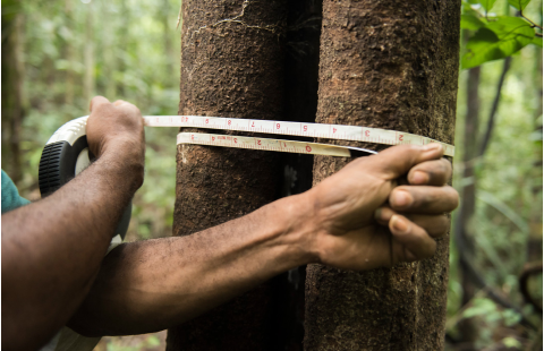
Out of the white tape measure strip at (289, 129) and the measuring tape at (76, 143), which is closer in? The white tape measure strip.
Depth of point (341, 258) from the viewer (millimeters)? Approximately 287 millimeters.
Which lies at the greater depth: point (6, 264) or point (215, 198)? Point (215, 198).
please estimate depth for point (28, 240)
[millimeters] Approximately 271 millimeters.
